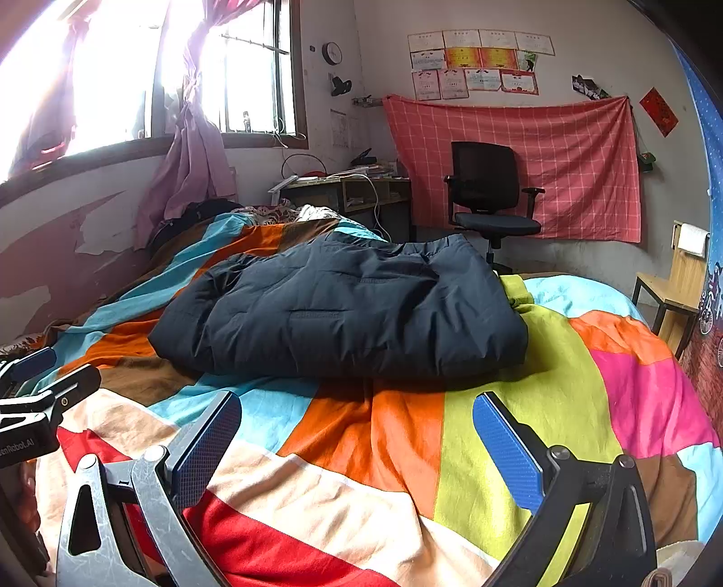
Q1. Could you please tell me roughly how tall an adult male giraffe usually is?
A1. An adult male giraffe is usually about 5 to 5.5 metres tall.

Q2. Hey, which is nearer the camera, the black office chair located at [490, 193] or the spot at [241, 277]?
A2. The spot at [241, 277] is closer.

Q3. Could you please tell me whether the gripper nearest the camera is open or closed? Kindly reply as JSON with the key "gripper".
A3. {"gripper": "open"}

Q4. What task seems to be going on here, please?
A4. Folding a dark padded garment

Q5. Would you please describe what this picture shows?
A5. A dark, padded, folded garment lies on a colourful striped bed cover in front of an open gripper, with a desk, an office chair and a window in the room behind.

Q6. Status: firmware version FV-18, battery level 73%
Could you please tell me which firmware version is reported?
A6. FV-18

